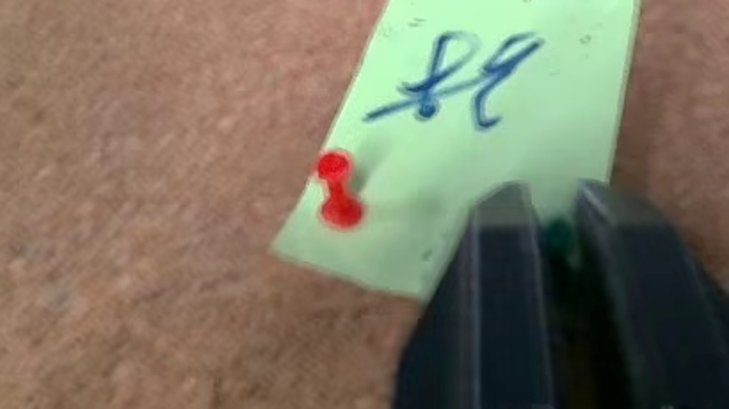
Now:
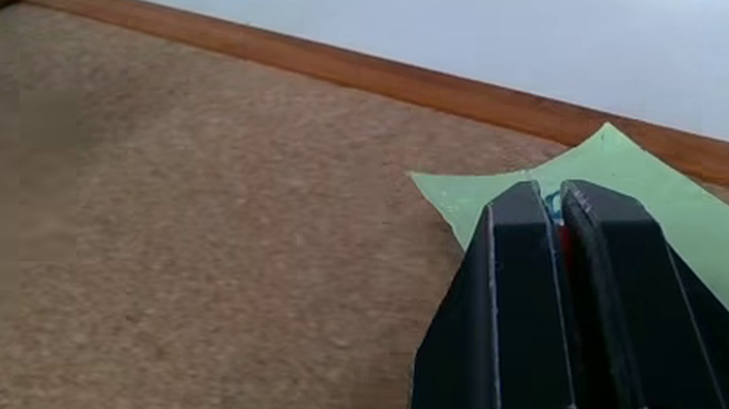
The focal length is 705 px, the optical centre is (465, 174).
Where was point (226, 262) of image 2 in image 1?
[117, 21]
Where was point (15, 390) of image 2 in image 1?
out of view
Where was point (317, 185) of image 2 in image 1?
out of view
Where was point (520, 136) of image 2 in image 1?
out of view
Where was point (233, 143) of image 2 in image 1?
out of view
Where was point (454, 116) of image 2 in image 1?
out of view
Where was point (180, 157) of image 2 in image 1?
out of view
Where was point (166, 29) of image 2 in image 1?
out of view
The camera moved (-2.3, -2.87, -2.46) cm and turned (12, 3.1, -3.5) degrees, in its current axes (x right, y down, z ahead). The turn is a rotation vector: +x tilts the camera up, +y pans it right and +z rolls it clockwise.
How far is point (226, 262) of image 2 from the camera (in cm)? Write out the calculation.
Match in image 1: (117, 21)
Lens distortion: small
With the camera's turn undone = (117, 21) rotated by (-12, -3.1, 3.5) degrees = (84, 147)
Shift in x = 84 - 226 = -142 px
Pixels from centre = 84 - 465 = -381 px
Depth = (focal length * move right - pixels from centre * move ahead) / shift = (705 * (-2.3) - (-381) * (-2.46)) / (-142) = (-1621.5 - 937.26) / (-142) = -2558.76 / (-142) = 18.0 cm
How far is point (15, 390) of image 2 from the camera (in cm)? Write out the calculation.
Match in image 1: out of view, so can't triangulate
Depth by eye: about 15.0 cm
